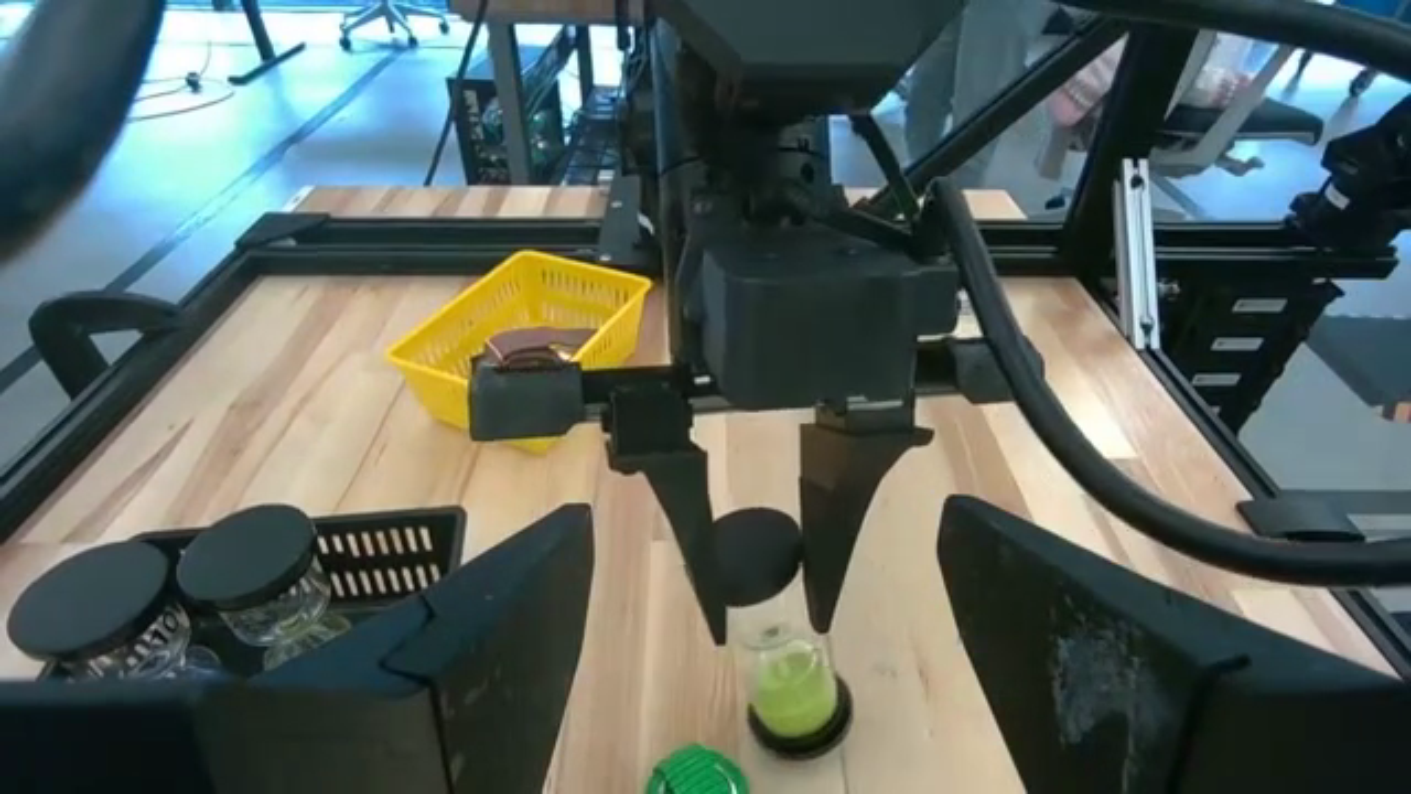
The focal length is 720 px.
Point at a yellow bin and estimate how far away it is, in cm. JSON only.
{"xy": [545, 290], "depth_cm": 54.4}
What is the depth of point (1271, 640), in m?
0.063
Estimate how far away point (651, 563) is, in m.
0.387
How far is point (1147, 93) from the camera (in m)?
0.530
